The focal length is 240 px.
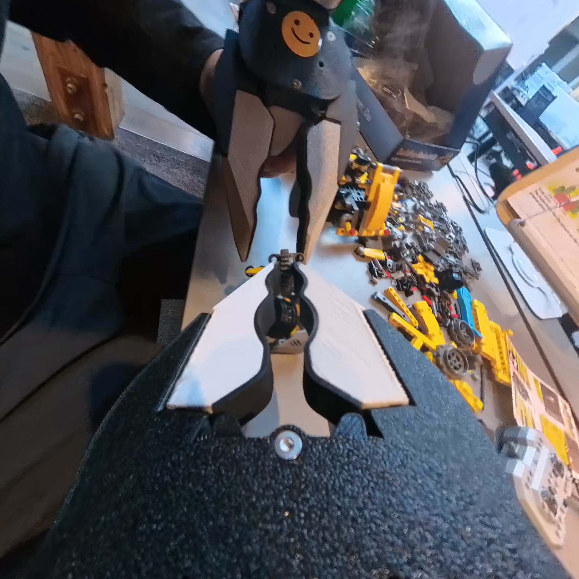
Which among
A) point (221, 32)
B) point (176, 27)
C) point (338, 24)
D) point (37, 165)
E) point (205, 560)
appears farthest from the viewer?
point (221, 32)

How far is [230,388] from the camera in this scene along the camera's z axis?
6.7cm

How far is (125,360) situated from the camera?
0.811 feet

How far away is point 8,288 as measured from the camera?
19.8 centimetres

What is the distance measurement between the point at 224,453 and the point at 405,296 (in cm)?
31.7

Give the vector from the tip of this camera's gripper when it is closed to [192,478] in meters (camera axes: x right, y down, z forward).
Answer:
(-0.018, 0.050, -0.106)

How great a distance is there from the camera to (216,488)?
0.148ft

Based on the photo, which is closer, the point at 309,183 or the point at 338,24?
the point at 309,183

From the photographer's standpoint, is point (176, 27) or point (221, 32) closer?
point (176, 27)

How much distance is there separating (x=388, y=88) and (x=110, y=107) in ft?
3.35

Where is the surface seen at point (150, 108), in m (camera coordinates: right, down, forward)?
(-0.674, -0.880, 1.180)

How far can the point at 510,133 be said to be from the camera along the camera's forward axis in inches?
71.83

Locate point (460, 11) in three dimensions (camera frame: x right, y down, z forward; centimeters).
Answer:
(23.9, -38.8, 33.9)

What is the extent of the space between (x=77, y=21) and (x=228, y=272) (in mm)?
254

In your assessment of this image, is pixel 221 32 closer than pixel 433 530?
No

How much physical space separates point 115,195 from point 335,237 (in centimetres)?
27.8

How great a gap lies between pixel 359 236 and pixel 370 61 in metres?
0.43

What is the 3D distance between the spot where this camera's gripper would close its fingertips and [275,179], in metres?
0.19

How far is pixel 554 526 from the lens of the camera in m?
0.21

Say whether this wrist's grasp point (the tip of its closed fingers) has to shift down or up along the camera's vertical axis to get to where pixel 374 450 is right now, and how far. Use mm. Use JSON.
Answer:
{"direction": "down", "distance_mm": 48}

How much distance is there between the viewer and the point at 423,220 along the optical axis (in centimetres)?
41.4

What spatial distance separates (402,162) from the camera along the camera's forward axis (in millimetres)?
470

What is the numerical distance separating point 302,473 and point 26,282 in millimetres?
287

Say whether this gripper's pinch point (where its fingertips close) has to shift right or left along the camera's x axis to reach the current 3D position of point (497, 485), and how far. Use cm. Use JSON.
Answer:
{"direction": "right", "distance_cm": 4.3}

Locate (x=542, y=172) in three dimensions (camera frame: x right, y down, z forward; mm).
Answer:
(463, -215, 444)

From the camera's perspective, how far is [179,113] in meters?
0.24

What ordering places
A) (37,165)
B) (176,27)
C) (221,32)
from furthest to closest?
(221,32) > (37,165) > (176,27)
